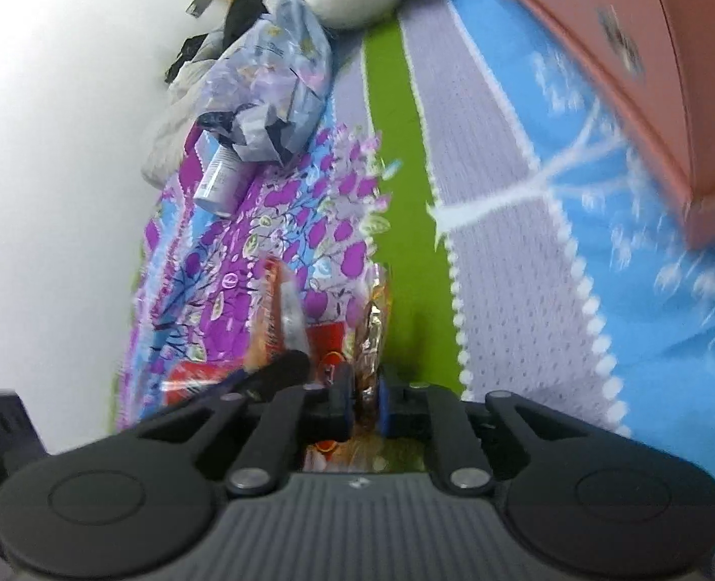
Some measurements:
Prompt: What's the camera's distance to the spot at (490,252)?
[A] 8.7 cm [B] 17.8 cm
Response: [B] 17.8 cm

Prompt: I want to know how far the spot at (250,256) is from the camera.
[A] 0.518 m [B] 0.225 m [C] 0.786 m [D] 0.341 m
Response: [D] 0.341 m

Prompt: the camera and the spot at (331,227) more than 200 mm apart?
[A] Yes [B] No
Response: [A] Yes

